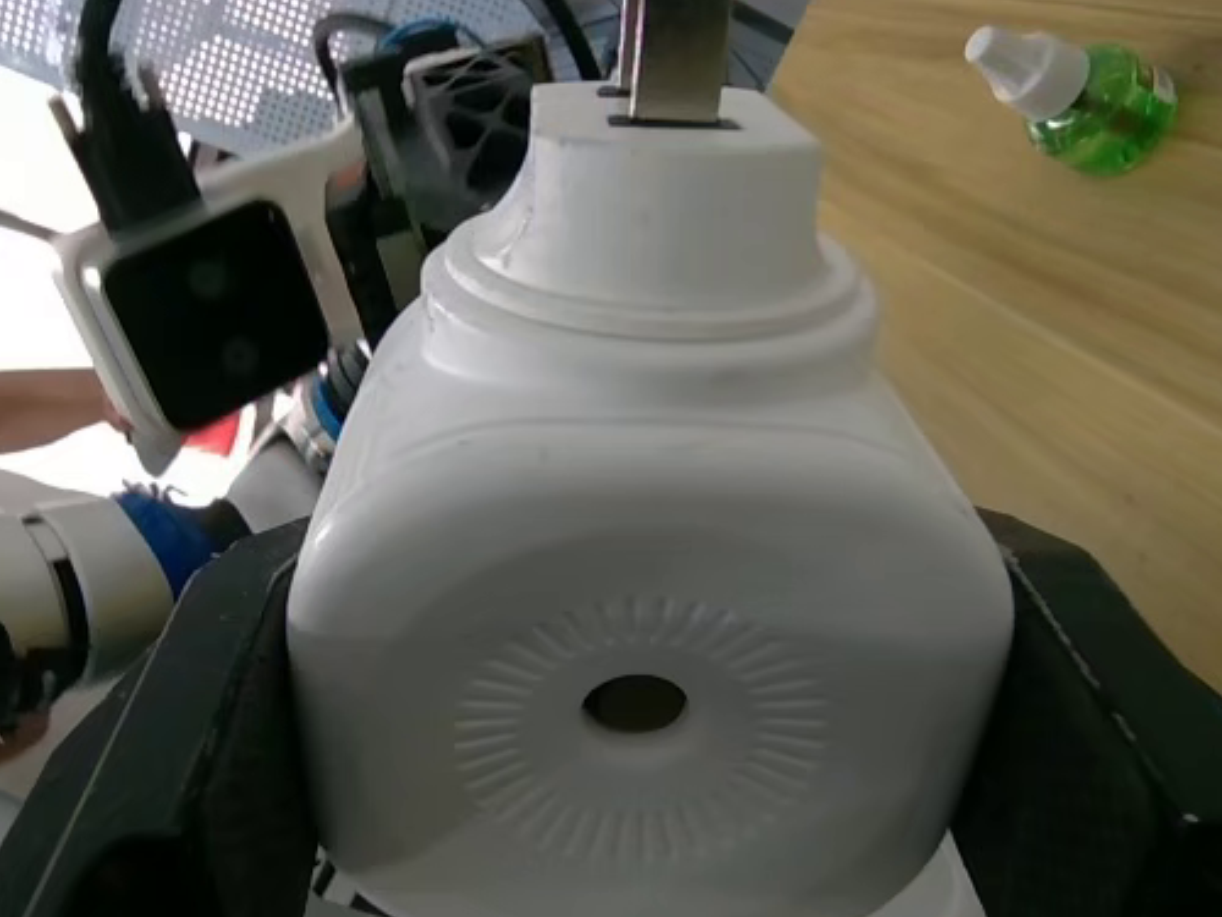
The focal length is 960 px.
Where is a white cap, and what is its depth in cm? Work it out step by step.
Position in the image: (1035, 74)
Edges: (969, 40), (1078, 95)
Span in pixels = √((1078 − 969)² + (95 − 40)²) = 122 px
Actual span ≈ 4.5 cm
Distance = focal length × actual span / span in pixels = 960 × 4.5 / 122 = 35.4 cm
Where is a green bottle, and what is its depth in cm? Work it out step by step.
Position in the image: (1096, 103)
Edges: (968, 41), (1160, 138)
Span in pixels = √((1160 − 968)² + (138 − 41)²) = 215 px
Actual span ≈ 8.0 cm
Distance = focal length × actual span / span in pixels = 960 × 8.0 / 215 = 35.7 cm
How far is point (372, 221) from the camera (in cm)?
19.0
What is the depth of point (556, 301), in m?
0.070
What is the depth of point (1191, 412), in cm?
30.9
